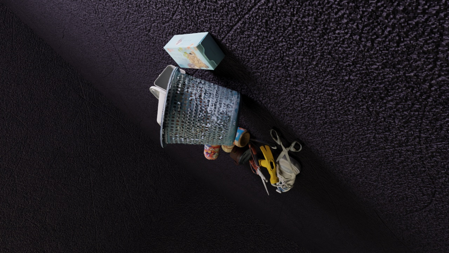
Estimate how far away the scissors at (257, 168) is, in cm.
117.7
